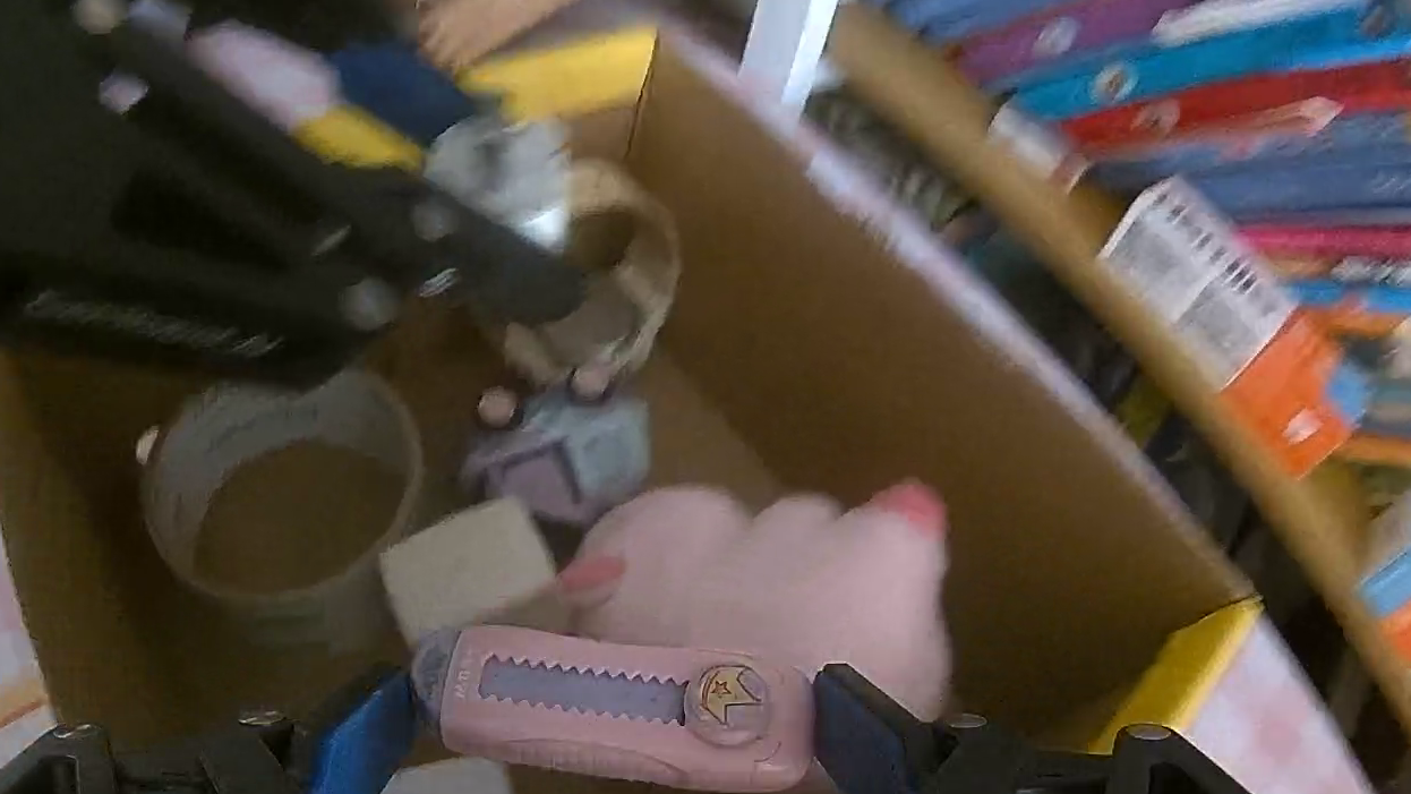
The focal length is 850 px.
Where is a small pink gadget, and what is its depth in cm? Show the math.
Position in the image: (639, 713)
Opposite edges: (606, 776), (620, 645)
Span in pixels = √((620 − 606)² + (776 − 645)²) = 132 px
Actual span ≈ 2.2 cm
Distance from the camera = focal length × actual span / span in pixels = 850 × 2.2 / 132 = 14.2 cm
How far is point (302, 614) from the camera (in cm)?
20.9
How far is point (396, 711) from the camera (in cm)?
12.5
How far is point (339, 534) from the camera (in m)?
0.257
